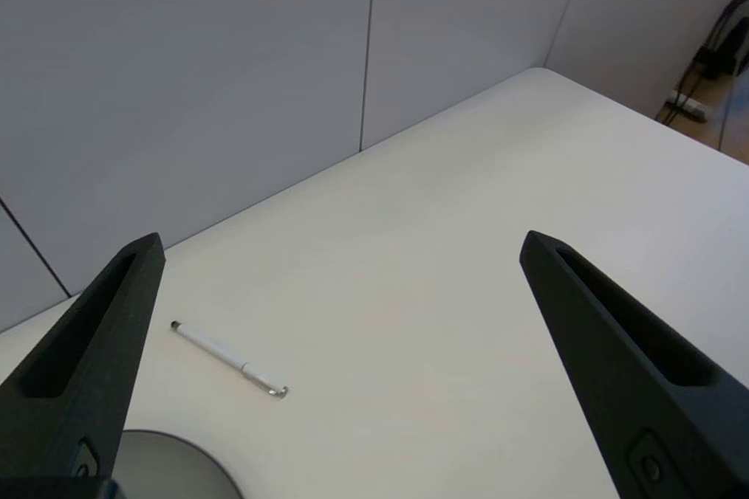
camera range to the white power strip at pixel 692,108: 70 in
